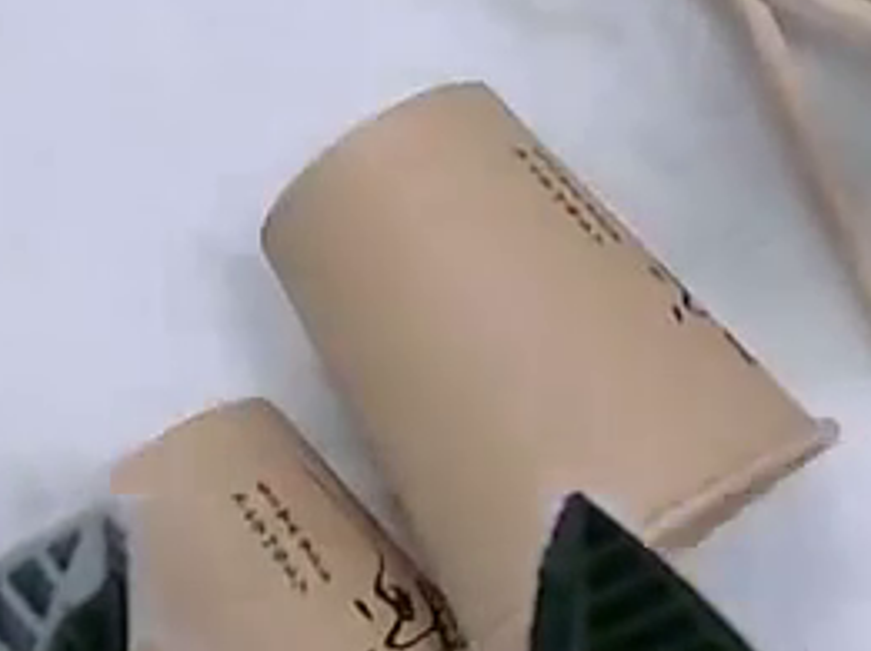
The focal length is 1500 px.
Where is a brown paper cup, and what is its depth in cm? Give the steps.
Position in the image: (518, 355)
Opposite edges: (375, 456), (641, 248)
Apparent size = sqrt((641 - 375)^2 + (456 - 248)^2) = 338 px
Actual size ≈ 5.3 cm
Depth = focal length * actual size / apparent size = 1500 * 5.3 / 338 = 23.5 cm
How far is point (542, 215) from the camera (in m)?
0.24
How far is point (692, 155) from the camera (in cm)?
28.5
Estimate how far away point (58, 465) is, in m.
0.35
